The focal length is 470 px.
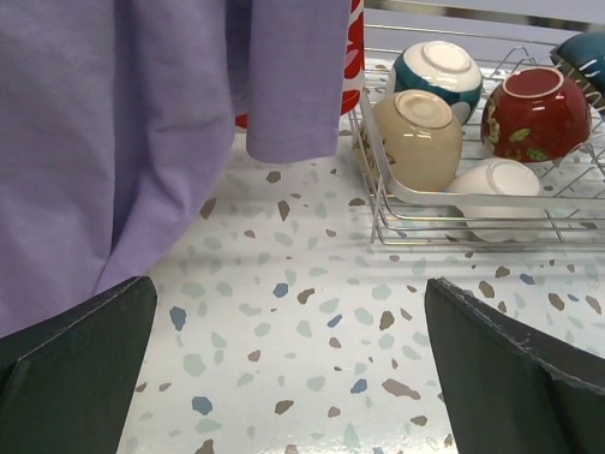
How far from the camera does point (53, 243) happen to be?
11.78 inches

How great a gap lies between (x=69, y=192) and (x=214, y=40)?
0.129 m

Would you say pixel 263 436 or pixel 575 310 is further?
pixel 575 310

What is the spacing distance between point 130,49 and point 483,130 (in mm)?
400

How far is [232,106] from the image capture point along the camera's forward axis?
0.307 metres

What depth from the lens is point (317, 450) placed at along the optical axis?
338 millimetres

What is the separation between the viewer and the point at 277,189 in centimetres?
48.4

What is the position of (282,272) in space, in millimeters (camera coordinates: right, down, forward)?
(-18, 40, 425)

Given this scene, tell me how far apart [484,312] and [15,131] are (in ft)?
0.844

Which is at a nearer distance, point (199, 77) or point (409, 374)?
point (199, 77)

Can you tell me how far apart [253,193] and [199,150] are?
0.168 meters

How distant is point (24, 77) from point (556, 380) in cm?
25.9

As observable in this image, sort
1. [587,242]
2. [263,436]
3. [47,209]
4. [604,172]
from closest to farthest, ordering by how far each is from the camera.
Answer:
[47,209], [263,436], [587,242], [604,172]

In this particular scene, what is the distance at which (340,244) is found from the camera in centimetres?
45.2

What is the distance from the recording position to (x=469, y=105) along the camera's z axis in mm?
523

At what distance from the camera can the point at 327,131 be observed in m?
0.327

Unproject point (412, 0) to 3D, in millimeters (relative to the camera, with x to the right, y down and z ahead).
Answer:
(148, -305, 615)

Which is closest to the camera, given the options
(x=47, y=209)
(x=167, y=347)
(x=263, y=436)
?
(x=47, y=209)

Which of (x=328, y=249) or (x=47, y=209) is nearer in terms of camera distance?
(x=47, y=209)

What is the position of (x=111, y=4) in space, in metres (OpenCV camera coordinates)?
(-0.096, -0.112, 0.231)

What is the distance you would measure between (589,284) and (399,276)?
0.204 meters

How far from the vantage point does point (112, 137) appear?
276 mm

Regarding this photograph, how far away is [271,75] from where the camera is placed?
28.9 centimetres
